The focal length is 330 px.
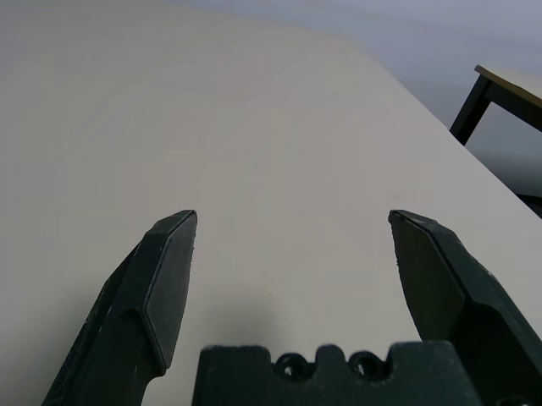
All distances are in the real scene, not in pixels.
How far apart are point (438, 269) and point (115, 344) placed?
0.083 meters

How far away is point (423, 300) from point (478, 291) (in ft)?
0.069

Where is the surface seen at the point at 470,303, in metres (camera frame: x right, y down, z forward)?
(0.047, 0.023, 0.076)

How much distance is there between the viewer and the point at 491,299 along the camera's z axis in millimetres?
76

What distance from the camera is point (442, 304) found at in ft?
0.286

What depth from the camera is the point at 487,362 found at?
0.244ft

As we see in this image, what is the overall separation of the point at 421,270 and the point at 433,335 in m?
0.019

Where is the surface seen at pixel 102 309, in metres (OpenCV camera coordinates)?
(-0.038, 0.025, 0.077)

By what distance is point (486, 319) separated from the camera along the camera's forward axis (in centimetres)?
7.5

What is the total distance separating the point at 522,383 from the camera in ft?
0.215

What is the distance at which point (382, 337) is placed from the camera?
0.161 m

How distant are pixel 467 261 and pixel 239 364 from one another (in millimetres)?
67

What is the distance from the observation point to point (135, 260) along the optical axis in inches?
3.58

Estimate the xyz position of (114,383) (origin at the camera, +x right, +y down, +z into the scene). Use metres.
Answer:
(-0.032, 0.039, 0.071)

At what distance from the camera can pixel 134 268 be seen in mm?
89

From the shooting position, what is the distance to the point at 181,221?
112mm

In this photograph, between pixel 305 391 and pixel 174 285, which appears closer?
pixel 305 391

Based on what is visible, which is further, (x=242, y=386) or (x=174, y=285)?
(x=174, y=285)

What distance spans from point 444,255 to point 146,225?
0.537 ft

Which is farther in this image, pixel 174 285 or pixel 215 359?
pixel 174 285
